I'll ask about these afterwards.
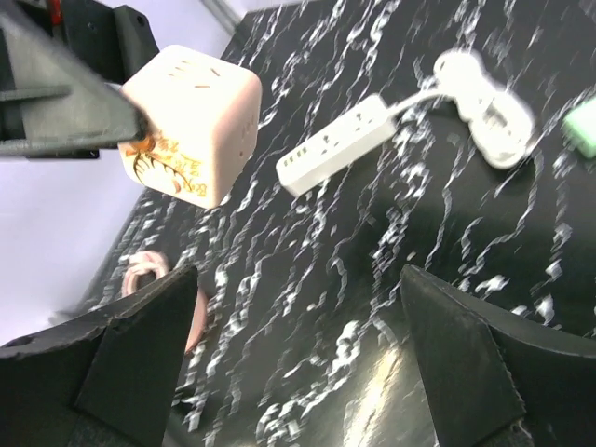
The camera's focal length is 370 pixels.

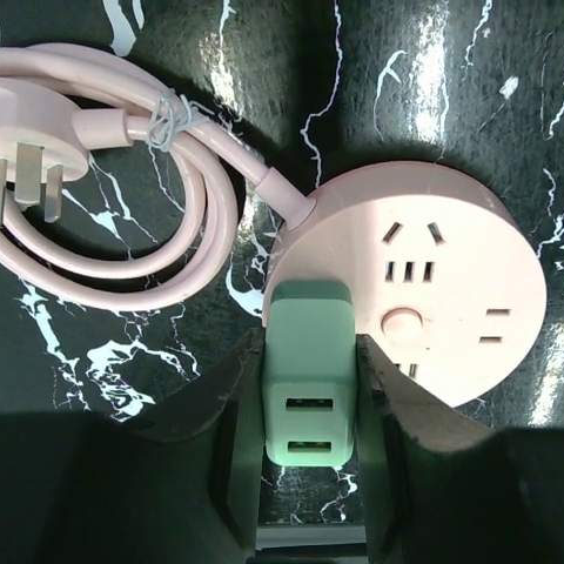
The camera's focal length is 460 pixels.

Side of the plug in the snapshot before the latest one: left.
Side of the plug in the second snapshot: left.
